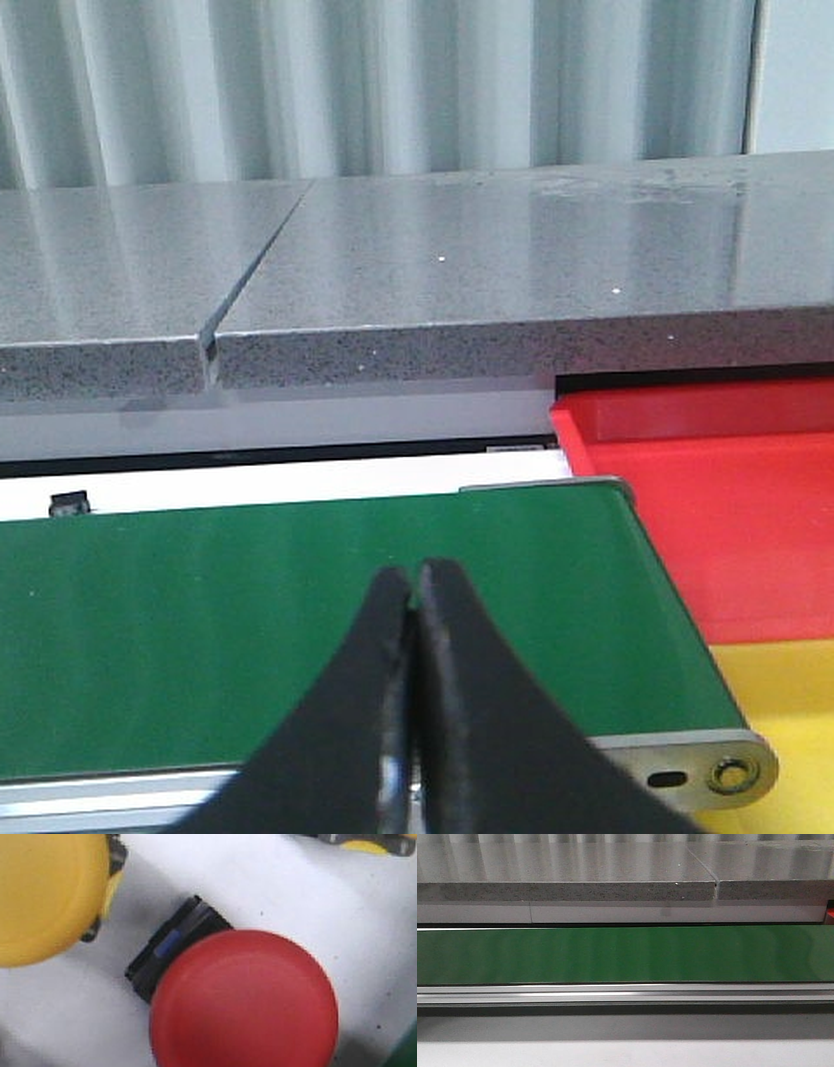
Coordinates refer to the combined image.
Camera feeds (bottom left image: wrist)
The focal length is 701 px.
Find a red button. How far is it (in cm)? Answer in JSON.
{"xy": [244, 1023], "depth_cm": 13.7}
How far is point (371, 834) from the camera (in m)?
0.169
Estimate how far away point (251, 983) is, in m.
0.135
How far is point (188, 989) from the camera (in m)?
0.134
